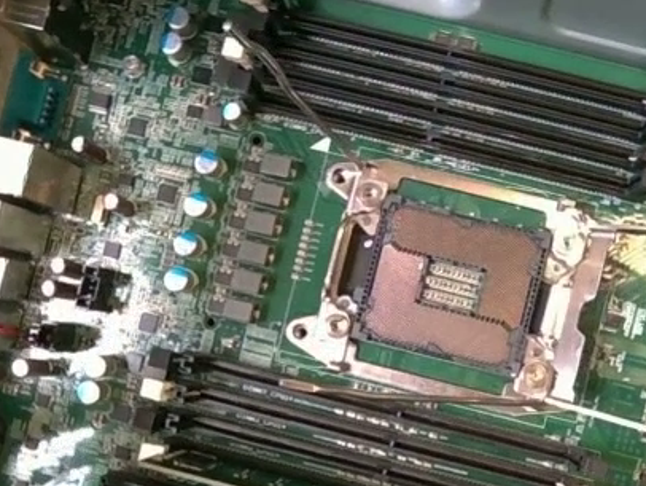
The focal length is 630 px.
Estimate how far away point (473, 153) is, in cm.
21.7
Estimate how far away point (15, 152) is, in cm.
19.4
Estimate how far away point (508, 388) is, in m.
0.217
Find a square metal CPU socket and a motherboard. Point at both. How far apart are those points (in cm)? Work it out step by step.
Square metal CPU socket: pixel (454, 281), depth: about 22.0 cm
Motherboard: pixel (529, 308), depth: about 21.7 cm
Difference across the image: about 2.7 cm
Depth difference = 22.0 - 21.7 = 0.3 cm
Straight-line distance = sqrt(difference across the image^2 + depth difference^2) = sqrt(2.7^2 + 0.3^2) = 2.7 cm
